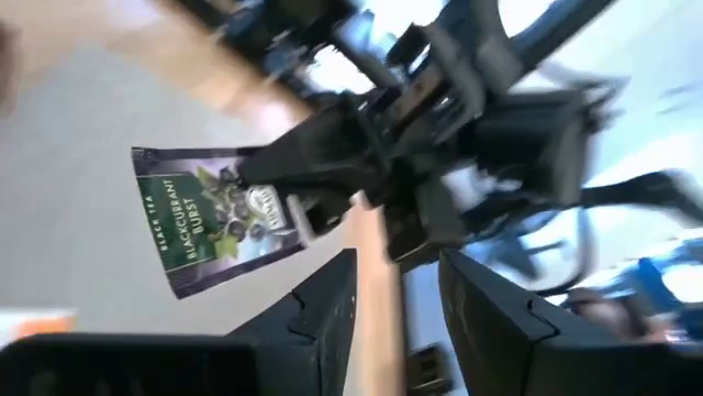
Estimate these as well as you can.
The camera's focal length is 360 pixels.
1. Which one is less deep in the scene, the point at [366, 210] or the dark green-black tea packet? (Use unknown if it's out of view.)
The nearer one is the dark green-black tea packet.
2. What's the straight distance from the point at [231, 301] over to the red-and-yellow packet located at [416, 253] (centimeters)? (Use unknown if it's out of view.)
unknown
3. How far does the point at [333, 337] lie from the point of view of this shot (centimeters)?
Roughly 6.2 cm.
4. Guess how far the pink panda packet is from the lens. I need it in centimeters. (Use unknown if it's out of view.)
unknown
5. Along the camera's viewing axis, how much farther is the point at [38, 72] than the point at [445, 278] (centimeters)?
I'd say 24.4 cm.
